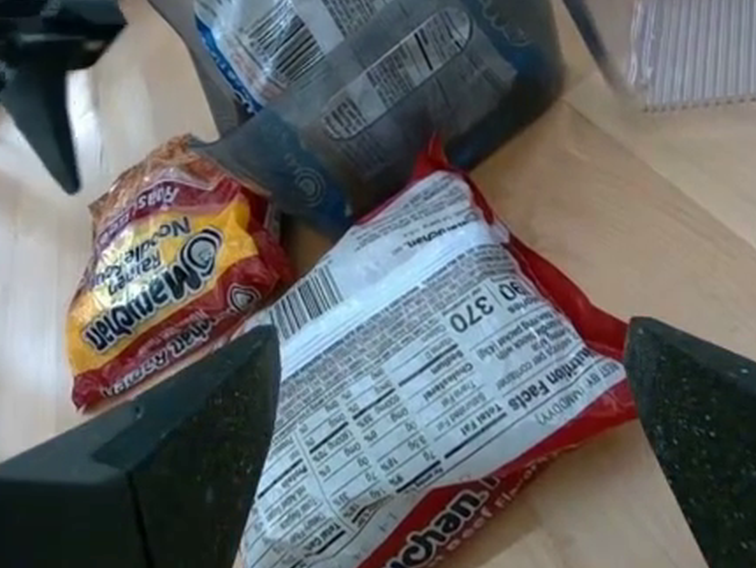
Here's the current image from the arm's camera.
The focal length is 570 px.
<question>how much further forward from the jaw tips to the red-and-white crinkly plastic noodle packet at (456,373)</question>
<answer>3.6 cm.</answer>
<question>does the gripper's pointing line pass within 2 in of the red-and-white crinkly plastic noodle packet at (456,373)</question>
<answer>Yes.</answer>
